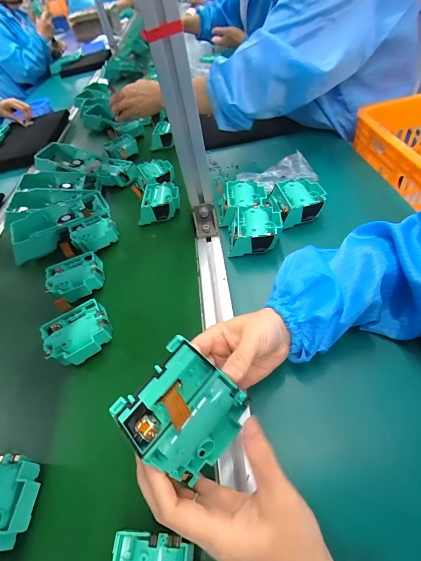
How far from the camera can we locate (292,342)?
28.4 cm

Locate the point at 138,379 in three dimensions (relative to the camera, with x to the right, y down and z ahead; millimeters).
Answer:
(-82, 113, 327)

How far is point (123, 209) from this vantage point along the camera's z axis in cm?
59.0

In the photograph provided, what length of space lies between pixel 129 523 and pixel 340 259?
32.0 cm

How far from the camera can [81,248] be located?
1.566 ft

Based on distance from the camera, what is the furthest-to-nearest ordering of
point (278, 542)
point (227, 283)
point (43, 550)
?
point (227, 283)
point (43, 550)
point (278, 542)

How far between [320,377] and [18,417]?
0.531 meters

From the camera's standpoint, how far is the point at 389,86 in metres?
0.593

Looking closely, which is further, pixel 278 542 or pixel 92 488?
pixel 92 488

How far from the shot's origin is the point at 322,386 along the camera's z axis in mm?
307

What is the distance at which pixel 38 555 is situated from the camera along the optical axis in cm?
24.8

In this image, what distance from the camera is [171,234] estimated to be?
495 millimetres

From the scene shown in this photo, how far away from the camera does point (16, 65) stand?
151.6cm

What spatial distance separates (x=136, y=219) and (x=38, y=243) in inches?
6.89

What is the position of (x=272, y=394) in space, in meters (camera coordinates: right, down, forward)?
(0.067, 0.123, 0.307)

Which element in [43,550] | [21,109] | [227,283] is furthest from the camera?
[21,109]

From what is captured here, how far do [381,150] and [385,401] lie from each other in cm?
42.0

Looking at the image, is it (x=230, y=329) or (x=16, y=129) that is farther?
(x=16, y=129)

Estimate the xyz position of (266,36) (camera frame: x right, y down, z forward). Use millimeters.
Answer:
(94, -413, 479)

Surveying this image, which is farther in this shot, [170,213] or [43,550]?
[170,213]

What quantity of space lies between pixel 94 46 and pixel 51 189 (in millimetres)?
1792

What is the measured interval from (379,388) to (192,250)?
0.310 metres

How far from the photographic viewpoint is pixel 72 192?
0.611 m
